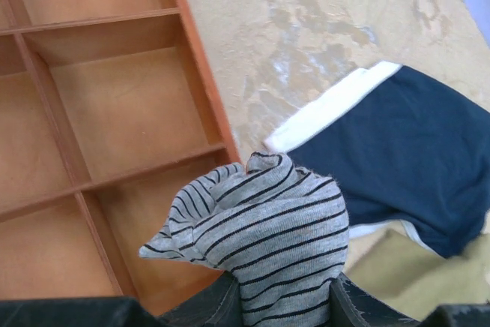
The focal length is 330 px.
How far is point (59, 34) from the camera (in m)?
0.175
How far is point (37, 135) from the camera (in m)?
0.201
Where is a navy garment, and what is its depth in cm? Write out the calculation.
Position in the image: (417, 153)
Edge pixels: (361, 101), (479, 231)
Size in pixels = sqrt((479 - 361)^2 + (231 - 101)^2) = 176 px
Physical size ≈ 17.2 cm
Depth = focal length * physical size / size in pixels = 330 * 17.2 / 176 = 32.2 cm
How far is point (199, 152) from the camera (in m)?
0.195
